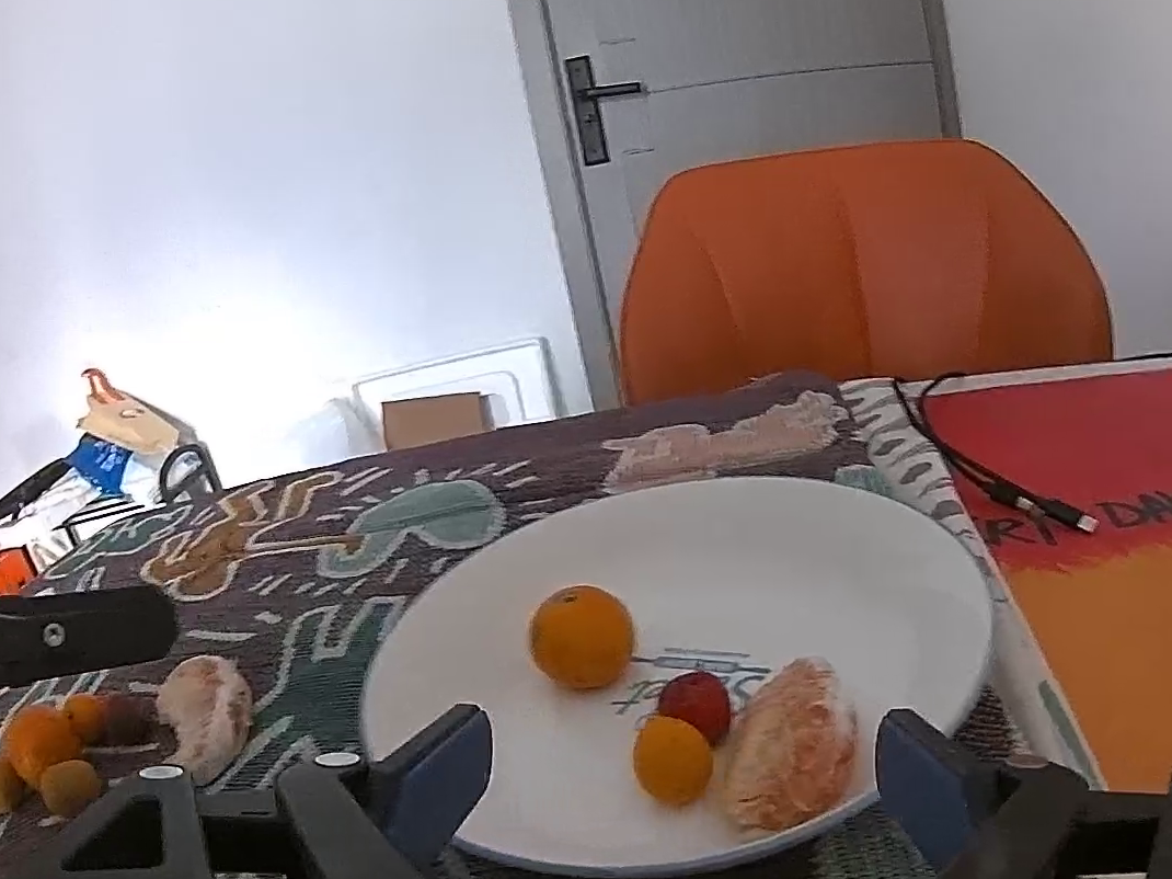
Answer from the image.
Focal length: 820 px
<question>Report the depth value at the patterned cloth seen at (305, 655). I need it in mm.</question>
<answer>Depth: 345 millimeters.</answer>
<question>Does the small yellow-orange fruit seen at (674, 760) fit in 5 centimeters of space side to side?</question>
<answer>yes</answer>
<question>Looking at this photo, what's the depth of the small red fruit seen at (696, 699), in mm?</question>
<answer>It's 249 millimeters away.</answer>
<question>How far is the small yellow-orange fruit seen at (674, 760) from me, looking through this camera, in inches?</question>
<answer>9.2 inches, roughly.</answer>
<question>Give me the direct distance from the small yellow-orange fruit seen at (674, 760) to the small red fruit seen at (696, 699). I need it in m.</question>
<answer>Straight line: 0.023 meters.</answer>
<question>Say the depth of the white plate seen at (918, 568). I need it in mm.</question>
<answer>It's about 274 millimeters away.</answer>
